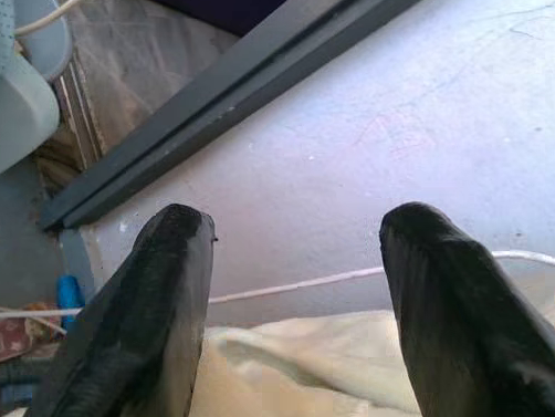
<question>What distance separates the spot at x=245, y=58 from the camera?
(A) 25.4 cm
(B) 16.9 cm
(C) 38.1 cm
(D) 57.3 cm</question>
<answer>(D) 57.3 cm</answer>
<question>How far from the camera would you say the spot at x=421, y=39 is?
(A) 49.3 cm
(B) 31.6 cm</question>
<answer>(A) 49.3 cm</answer>
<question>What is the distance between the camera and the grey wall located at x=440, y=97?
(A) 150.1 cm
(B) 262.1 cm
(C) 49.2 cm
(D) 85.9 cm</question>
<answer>(C) 49.2 cm</answer>
